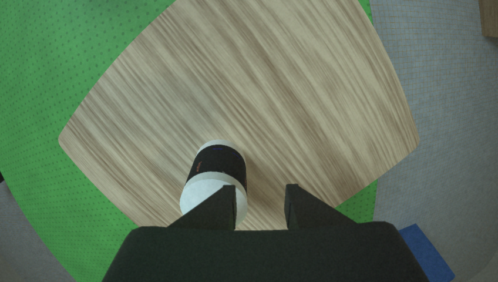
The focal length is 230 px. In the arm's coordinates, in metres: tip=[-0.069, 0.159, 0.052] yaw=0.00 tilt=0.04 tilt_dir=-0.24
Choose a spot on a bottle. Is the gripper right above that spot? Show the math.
Bottle: at (215, 173)
Where the gripper would land: (251, 123)
Gap right in the image ≈ -0.034 m
Gap up in the image ≈ -0.018 m
Image right, in the arm's axes = (cos(yaw), sin(yaw)) = (cos(0.00), sin(0.00)) = (1.000, 0.000)
Image up, in the arm's axes = (-sin(yaw), cos(yaw)) = (0.000, 1.000)
Move = gap right · image right + gap up · image up = -0.034 · (1.000, 0.000) + (-0.018) · (0.000, 1.000) = (-0.034, -0.018) m
Goal = tip + move = (-0.069, 0.159) + (-0.034, -0.018) = (-0.103, 0.141) m
Distance to move = √((-0.034)² + (-0.018)²) = 0.038 m
Lined up (within 0.02 m)? 0.038 ≥ 0.02, so no
